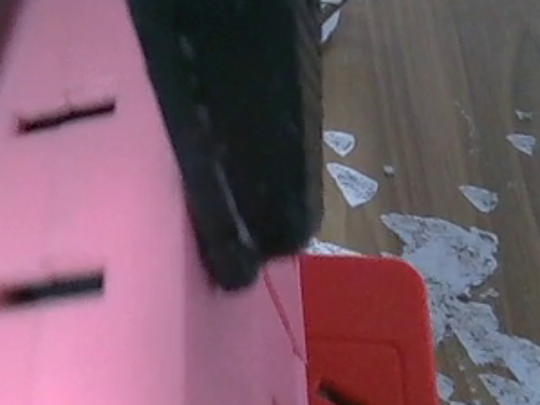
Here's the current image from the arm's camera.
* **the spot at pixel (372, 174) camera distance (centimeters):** 22.6
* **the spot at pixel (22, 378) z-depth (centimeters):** 3.3
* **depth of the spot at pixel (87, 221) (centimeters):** 3.9
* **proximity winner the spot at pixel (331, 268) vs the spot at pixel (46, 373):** spot at pixel (46, 373)
